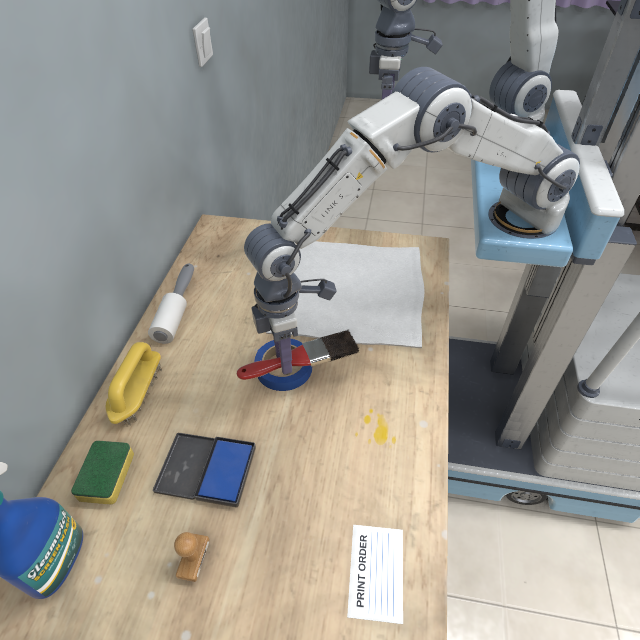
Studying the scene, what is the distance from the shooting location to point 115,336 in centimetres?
99.9

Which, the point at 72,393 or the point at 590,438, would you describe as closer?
the point at 72,393

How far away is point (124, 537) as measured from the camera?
0.765 m

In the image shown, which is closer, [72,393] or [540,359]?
[72,393]

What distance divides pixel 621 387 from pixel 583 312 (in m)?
0.277

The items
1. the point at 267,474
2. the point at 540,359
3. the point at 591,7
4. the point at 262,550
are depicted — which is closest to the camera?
the point at 262,550

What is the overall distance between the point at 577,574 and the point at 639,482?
350 millimetres

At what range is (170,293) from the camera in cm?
106.3

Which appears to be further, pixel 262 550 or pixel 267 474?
pixel 267 474

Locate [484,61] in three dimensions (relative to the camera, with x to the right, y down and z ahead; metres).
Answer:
(1.183, -1.859, 3.588)

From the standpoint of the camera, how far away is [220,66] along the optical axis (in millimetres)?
1362

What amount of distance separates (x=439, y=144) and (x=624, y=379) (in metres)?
0.941

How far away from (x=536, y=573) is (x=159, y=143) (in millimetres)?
1608

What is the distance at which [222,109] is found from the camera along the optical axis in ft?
4.640

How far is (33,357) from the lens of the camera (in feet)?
2.532

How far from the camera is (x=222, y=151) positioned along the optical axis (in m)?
1.454

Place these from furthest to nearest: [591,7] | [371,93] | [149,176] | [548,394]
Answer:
[371,93] > [591,7] > [548,394] > [149,176]

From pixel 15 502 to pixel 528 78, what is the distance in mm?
1224

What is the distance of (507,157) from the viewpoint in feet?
2.594

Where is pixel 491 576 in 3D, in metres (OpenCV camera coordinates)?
(0.526, 0.787, 1.531)

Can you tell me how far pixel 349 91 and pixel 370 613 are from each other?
390.4 centimetres

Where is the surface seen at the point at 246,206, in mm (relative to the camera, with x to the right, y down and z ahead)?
(-257, -396, 1742)

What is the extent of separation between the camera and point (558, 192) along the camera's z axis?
0.881 meters
